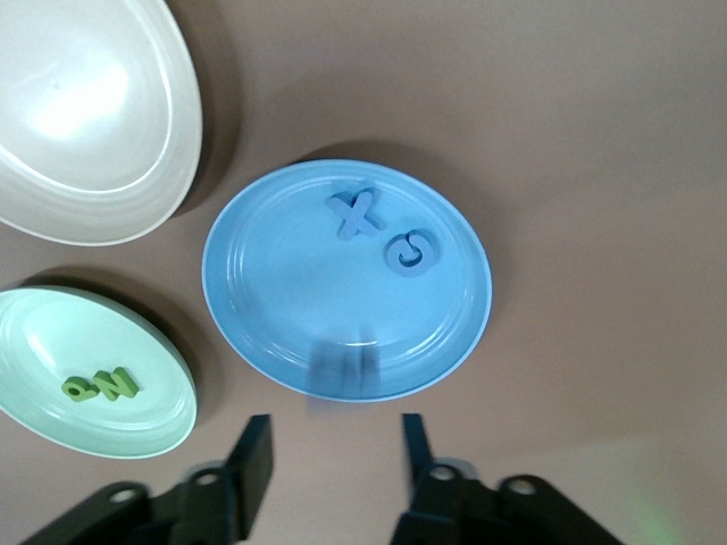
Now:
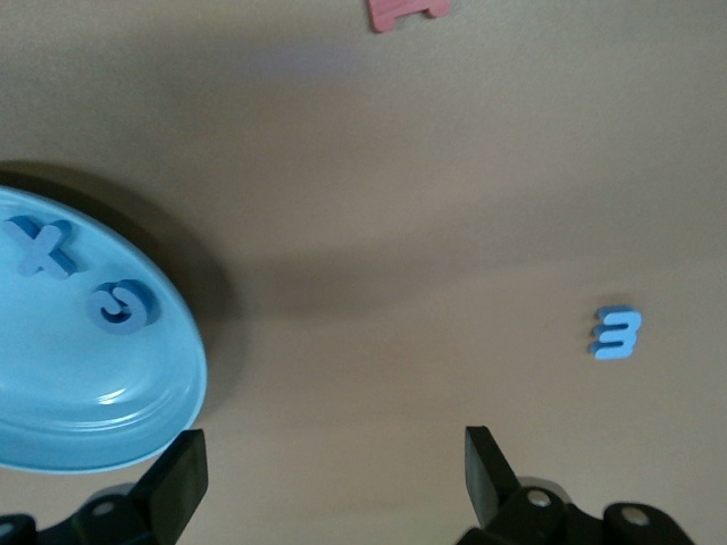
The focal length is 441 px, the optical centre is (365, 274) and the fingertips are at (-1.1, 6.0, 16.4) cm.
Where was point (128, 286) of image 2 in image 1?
[418, 233]
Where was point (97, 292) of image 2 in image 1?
[396, 241]
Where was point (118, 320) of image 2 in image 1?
[412, 264]
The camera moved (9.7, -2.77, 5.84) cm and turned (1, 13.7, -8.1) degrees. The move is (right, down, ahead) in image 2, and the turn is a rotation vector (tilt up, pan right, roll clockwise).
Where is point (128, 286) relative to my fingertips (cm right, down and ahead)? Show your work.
In image 1: (418, 233)
Lens distortion: small
Without the rotation = (418, 233) rotated by (-1, -13.7, 8.1) degrees = (317, 241)
Parallax in x = 317 − 128 = 189 px
Pixels from centre = 317 − 365 = -48 px
Depth = (focal length × move right − pixels from centre × move ahead) ÷ parallax = (441 × 9.7 − (-48) × 5.84) ÷ 189 = (4277.7 − (-280.32)) ÷ 189 = 4558.02 ÷ 189 = 24.1 cm
Right of the camera ≈ -13.1 cm
Down from the camera ≈ 0.7 cm
Offset = (right, down, depth) − fingertips = (-13.1, 0.7, 24.1) − (-1.1, 6.0, 16.4) = (-12.0, -5.3, 7.7) cm
Is that point where the fingertips would close? no
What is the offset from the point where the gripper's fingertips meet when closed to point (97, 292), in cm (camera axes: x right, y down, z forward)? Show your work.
In image 1: (396, 241)
Lens distortion: small
Without the rotation = (396, 241) rotated by (-1, -13.7, 8.1) degrees = (294, 246)
Parallax in x = 294 − 97 = 197 px
Pixels from centre = 294 − 365 = -71 px
Depth = (focal length × move right − pixels from centre × move ahead) ÷ parallax = (441 × 9.7 − (-71) × 5.84) ÷ 197 = (4277.7 − (-414.64)) ÷ 197 = 4692.34 ÷ 197 = 23.8 cm
Right of the camera ≈ -14.6 cm
Down from the camera ≈ 1.0 cm
Offset = (right, down, depth) − fingertips = (-14.6, 1.0, 23.8) − (-1.1, 6.0, 16.4) = (-13.5, -5.0, 7.4) cm
Is that point where the fingertips would close? no
